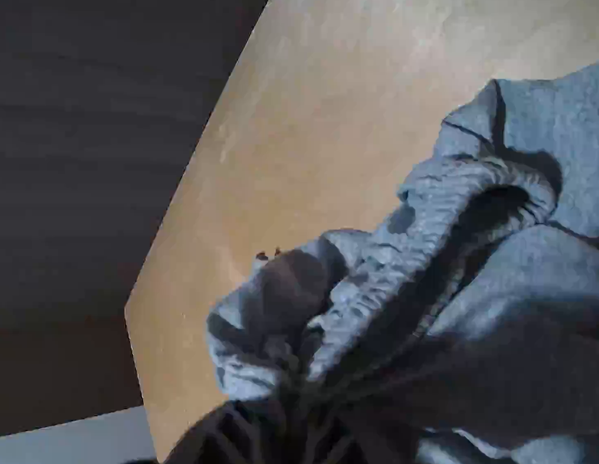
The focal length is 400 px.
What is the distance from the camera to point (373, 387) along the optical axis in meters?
0.121

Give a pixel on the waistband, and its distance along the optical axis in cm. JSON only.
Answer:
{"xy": [405, 273], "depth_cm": 12.5}

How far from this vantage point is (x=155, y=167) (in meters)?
1.220

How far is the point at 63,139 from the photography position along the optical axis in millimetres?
996

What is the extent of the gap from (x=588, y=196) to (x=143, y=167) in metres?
1.236

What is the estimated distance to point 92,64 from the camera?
0.850 metres

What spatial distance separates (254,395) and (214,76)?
1032 mm

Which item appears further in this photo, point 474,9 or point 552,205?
point 474,9

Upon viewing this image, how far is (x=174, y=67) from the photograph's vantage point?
0.946m

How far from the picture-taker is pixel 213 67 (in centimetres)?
99.0

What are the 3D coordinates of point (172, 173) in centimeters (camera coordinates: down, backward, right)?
(-19.3, -127.3, -40.4)

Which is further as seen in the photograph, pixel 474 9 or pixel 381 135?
pixel 381 135

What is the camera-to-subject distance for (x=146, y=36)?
847 mm

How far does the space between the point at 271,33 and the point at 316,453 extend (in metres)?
0.280

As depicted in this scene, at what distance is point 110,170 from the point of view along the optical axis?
1.160 m

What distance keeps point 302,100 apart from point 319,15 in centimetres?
5.1

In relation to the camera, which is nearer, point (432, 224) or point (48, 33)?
point (432, 224)

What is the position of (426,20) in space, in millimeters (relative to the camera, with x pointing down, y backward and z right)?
(-98, -185, 59)
